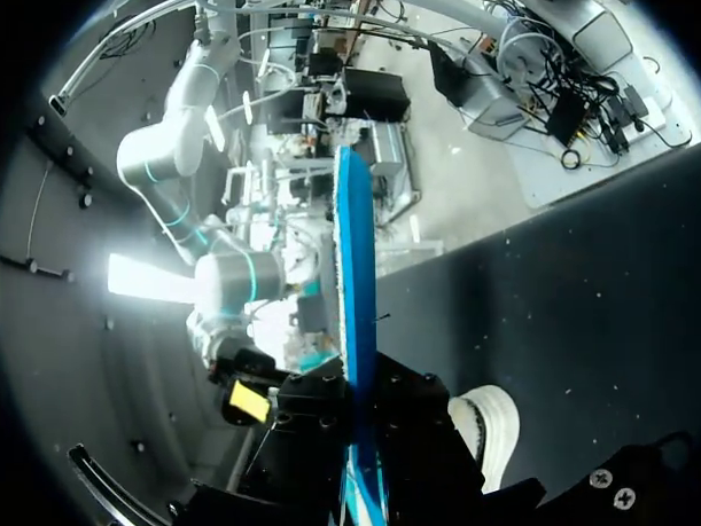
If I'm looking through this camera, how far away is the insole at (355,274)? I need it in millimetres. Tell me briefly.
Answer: The depth of the insole at (355,274) is 87 mm.
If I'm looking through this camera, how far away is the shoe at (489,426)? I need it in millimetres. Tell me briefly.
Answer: The depth of the shoe at (489,426) is 153 mm.
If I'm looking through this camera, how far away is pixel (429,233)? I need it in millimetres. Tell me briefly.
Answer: The depth of pixel (429,233) is 1675 mm.
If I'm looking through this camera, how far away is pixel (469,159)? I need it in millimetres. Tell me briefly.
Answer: The depth of pixel (469,159) is 1155 mm.
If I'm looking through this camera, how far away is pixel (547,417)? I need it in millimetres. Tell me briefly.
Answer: The depth of pixel (547,417) is 119 mm.
